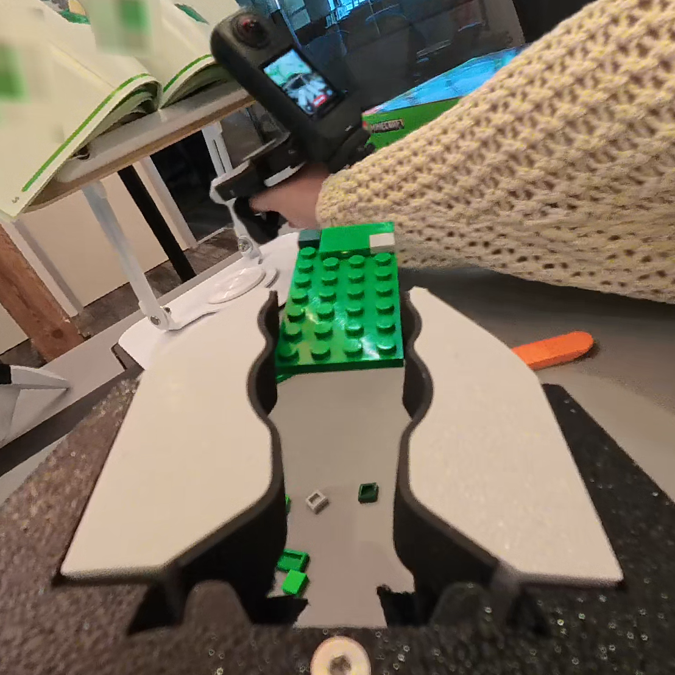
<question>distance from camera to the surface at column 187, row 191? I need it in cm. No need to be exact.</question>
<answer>The surface at column 187, row 191 sits about 395 cm away.</answer>
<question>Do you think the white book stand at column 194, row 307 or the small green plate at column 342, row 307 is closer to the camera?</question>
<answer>Pretty sure it's the small green plate.</answer>
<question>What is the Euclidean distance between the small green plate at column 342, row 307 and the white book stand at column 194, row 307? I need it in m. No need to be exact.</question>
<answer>Looks like 0.36 m.</answer>
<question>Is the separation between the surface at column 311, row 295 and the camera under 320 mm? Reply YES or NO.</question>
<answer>YES</answer>
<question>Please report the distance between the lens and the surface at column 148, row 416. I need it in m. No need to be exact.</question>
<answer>0.09 m.</answer>
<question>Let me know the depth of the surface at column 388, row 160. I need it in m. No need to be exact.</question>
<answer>The depth is 0.27 m.</answer>
